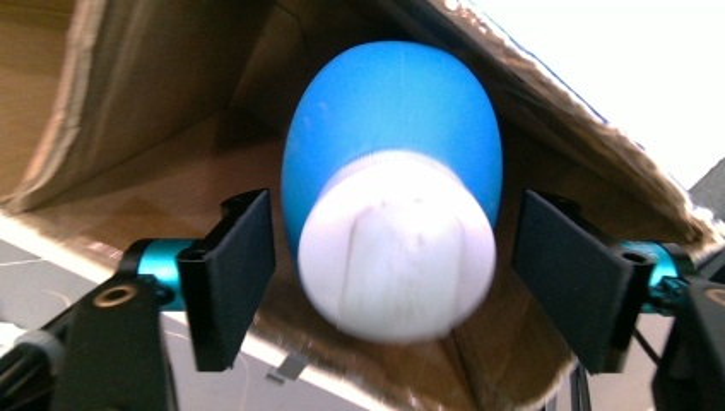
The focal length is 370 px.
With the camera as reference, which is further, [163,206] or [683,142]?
[683,142]

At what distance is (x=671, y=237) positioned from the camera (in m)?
0.096

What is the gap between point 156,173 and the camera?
134 millimetres

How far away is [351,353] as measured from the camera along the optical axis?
0.124 metres

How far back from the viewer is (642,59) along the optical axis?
0.228 metres

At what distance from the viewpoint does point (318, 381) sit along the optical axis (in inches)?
14.42

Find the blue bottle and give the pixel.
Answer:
(394, 146)

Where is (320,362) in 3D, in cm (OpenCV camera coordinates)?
(-1.3, 4.8, 11.4)

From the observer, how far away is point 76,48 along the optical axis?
0.255 ft

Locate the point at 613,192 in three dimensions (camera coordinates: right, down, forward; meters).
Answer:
(0.074, -0.004, 0.110)

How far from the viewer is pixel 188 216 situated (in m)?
0.127

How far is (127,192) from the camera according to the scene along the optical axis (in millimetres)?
118

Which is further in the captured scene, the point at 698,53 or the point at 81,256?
the point at 698,53

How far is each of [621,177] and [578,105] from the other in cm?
3.6

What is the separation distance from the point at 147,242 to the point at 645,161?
0.367 ft

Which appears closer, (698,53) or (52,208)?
(52,208)

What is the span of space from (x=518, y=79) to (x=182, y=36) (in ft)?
0.351

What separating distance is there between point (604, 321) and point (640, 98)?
23.2cm
